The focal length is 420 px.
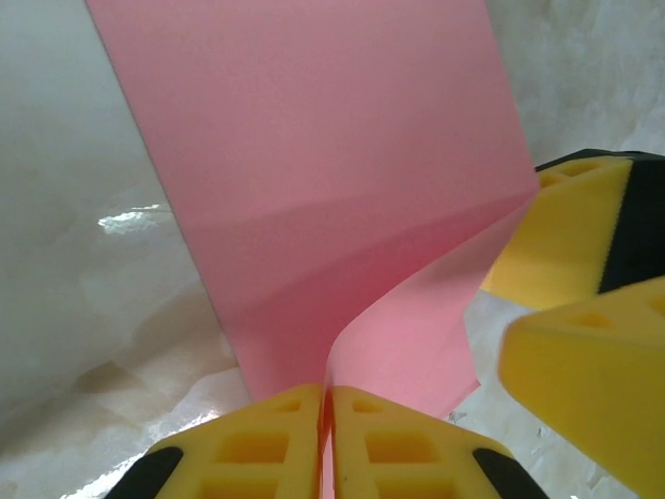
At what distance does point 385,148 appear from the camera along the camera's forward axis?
0.148 meters

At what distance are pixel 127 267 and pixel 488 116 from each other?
15.2 centimetres

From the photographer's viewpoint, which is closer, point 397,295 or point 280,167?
point 280,167

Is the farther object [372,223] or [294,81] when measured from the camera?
[372,223]

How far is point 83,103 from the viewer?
3.65 inches

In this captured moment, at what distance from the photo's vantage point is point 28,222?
8.9 cm

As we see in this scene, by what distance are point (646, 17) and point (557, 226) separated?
0.770 ft

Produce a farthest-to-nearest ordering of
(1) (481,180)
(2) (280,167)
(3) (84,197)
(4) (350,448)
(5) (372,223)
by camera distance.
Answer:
(1) (481,180) → (5) (372,223) → (2) (280,167) → (3) (84,197) → (4) (350,448)

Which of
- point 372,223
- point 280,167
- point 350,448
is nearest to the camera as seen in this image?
point 350,448

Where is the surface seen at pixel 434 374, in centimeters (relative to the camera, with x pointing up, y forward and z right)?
(-5.1, 17.3, 4.2)

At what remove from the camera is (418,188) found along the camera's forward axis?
0.159 metres

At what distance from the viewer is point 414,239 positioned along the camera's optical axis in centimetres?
16.0

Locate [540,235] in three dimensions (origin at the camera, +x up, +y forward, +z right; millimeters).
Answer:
(4, 128, 63)

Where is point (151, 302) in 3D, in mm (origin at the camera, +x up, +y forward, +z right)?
(-13, 105, -46)

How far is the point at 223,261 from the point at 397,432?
67 millimetres

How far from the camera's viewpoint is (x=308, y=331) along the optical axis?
13.5 centimetres

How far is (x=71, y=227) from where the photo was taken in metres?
0.094

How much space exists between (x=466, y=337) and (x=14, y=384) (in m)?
0.159

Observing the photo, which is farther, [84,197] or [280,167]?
[280,167]

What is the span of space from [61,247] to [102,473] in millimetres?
57

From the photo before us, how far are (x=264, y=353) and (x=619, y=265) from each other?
112 mm

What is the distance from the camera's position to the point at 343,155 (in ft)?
0.452

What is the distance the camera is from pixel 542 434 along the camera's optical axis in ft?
0.762
